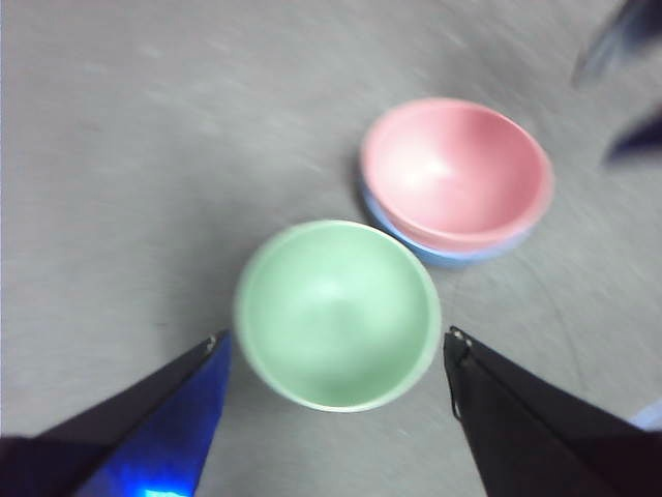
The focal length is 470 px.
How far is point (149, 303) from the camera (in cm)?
43.7
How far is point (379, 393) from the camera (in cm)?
33.5
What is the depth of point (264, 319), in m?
0.386
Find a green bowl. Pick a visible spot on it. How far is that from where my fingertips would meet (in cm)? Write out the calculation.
Where the fingertips would meet: pixel (338, 344), depth ≈ 13.3 cm
Green bowl: pixel (338, 315), depth ≈ 42.6 cm
Forward = object depth - fingertip depth = 42.6 - 13.3 = 29.3 cm
Right of the fingertips ≈ 0.0 cm
Down from the fingertips ≈ 3.3 cm
Straight-line distance = sqrt(forward^2 + right^2 + down^2) = sqrt(29.3^2 + 0.0^2 + 3.3^2) = 29.5 cm
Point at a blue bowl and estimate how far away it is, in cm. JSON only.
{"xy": [430, 256], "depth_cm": 39.2}
